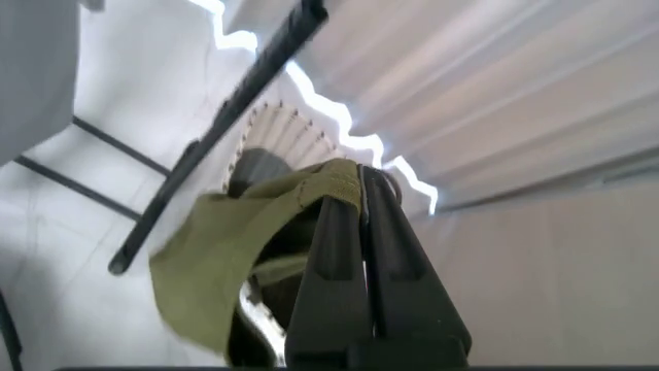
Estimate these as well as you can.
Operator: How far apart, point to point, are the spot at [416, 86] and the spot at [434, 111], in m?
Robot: Around 0.128m
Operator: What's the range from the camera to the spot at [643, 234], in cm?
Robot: Around 85.7cm
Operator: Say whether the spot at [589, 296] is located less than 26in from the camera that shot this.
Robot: No
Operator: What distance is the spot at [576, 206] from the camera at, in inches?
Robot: Around 40.4in
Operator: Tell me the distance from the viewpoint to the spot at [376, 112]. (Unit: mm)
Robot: Around 1299mm
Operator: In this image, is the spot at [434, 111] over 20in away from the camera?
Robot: Yes
